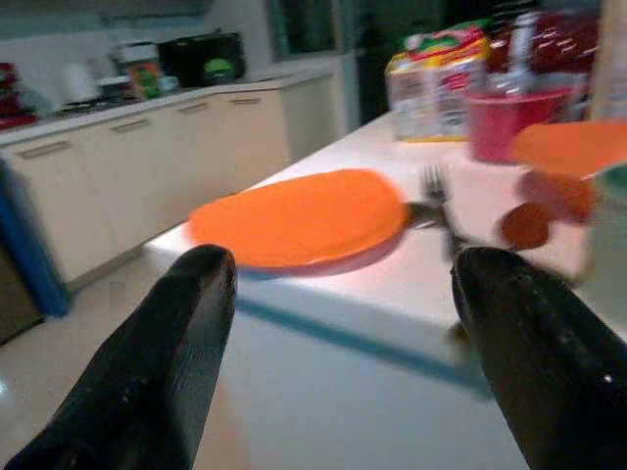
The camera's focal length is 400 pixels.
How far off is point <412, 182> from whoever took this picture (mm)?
Roughly 479 millimetres
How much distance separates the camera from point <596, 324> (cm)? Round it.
Roughly 6 centimetres
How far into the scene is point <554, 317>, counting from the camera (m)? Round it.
Roughly 0.07 metres
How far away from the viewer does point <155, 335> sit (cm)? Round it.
Roughly 6 centimetres
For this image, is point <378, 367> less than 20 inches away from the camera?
Yes
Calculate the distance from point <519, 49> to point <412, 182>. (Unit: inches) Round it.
Roughly 9 inches
